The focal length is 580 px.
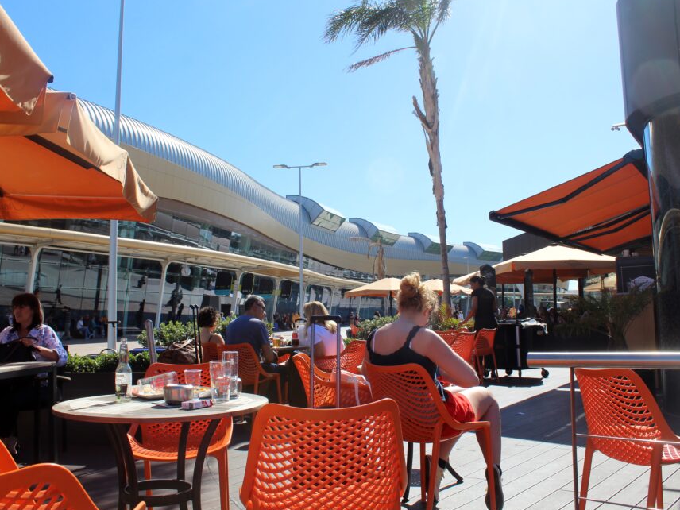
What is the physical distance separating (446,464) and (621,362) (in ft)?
7.49

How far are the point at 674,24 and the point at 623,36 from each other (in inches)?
32.3

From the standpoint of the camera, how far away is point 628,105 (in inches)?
261

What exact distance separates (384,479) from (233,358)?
149 cm

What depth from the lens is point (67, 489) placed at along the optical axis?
1.28 meters

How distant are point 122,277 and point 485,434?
2767 cm

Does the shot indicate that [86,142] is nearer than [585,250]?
Yes

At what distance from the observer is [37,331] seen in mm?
5344

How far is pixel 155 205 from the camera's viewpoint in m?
5.17

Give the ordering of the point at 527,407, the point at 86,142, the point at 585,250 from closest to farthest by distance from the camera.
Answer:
the point at 86,142, the point at 527,407, the point at 585,250

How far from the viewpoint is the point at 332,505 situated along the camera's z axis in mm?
2025

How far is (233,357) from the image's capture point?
3345 mm

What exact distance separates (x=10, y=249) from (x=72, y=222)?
8.10 ft

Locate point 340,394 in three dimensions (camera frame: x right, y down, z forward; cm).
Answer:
(0, 84, 349)

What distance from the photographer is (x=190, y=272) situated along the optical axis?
32491 mm

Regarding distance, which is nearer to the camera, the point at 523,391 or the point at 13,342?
the point at 13,342

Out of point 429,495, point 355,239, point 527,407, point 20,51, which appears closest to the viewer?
point 20,51

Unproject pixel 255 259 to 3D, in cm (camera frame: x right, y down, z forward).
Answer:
(-512, 26, 3525)

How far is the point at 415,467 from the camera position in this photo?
15.6 ft

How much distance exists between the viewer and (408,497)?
152 inches

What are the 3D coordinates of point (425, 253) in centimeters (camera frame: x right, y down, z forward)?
(1151, -27, 7825)

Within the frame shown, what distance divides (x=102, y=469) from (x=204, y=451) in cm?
217

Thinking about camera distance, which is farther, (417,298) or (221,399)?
(417,298)
